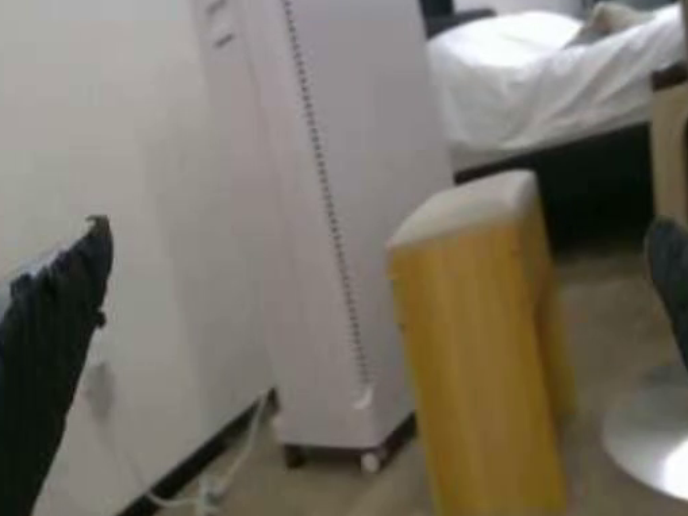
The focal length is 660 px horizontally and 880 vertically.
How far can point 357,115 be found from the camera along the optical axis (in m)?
1.377

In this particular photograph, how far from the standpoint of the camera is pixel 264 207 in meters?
1.401

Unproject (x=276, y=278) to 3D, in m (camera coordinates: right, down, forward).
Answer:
(-0.149, 0.034, 1.435)

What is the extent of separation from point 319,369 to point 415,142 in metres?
0.450

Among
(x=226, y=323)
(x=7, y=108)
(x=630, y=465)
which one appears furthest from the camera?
(x=226, y=323)

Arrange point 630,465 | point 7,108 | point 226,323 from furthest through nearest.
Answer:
point 226,323, point 7,108, point 630,465

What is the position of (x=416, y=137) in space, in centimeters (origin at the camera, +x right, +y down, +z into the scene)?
(16.7, -21.0, 152.2)

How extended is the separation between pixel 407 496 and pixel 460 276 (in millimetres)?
400

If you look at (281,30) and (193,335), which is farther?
(193,335)

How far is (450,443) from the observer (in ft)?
3.713

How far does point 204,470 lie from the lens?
172.7 centimetres

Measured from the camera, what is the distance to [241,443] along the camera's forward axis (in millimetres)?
1809

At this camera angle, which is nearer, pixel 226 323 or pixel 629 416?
pixel 629 416

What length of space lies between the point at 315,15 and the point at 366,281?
16.53 inches

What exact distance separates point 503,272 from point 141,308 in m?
0.973

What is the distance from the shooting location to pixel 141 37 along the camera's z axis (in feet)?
5.627

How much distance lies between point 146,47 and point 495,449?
3.911ft

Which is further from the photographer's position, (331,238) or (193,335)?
(193,335)

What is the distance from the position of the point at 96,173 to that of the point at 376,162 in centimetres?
68.9

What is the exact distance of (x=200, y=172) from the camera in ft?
5.968

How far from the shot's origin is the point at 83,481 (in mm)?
1496

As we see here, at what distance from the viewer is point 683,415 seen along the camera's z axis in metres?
1.194

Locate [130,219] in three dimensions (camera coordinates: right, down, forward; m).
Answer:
(-0.537, -0.073, 1.636)
